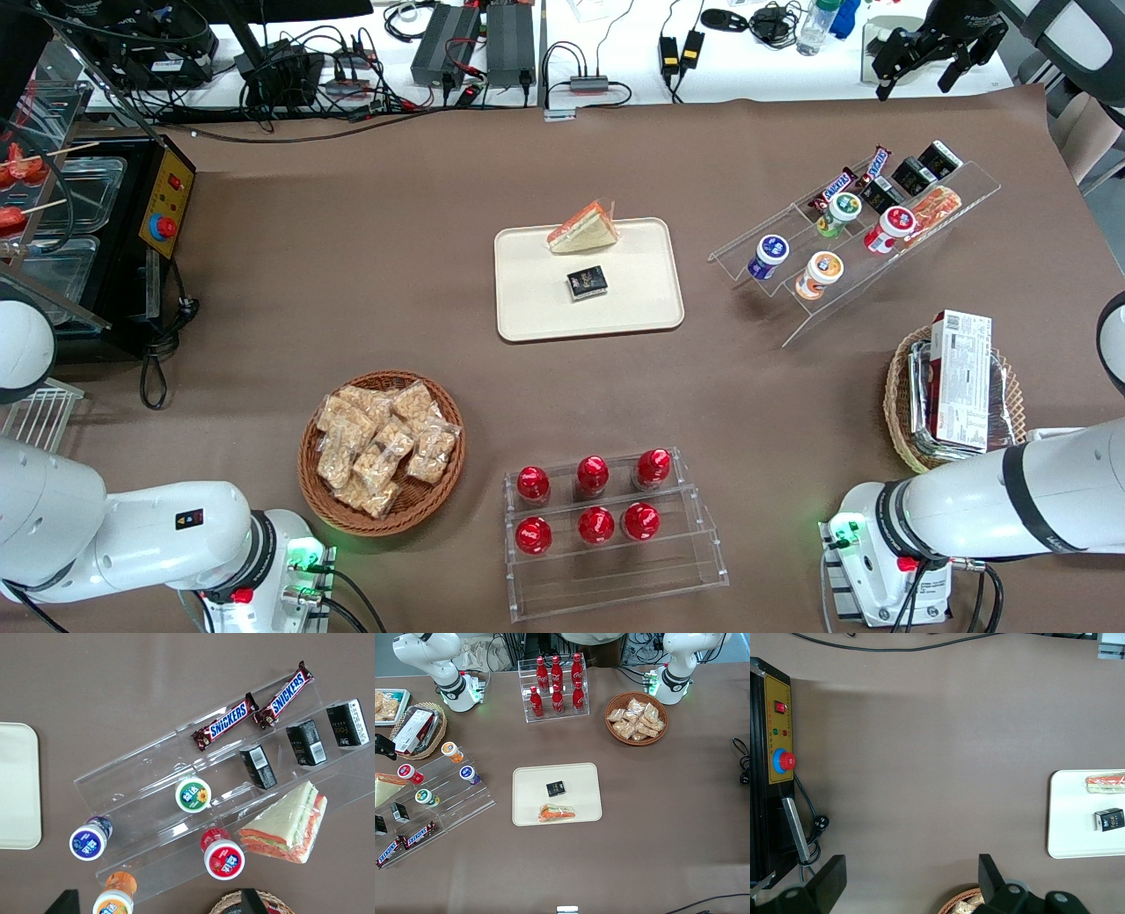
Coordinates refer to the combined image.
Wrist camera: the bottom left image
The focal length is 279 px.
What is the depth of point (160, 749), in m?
0.58
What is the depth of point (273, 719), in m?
0.54
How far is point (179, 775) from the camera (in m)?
0.59
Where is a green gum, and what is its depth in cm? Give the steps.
Location: (193, 793)
Endpoints: (175, 795), (211, 795)
Apparent span = 211 - 175 = 36 px
Physical span ~ 5.6 cm
Distance = focal length * physical span / apparent span = 279 * 5.6 / 36 = 43.4 cm
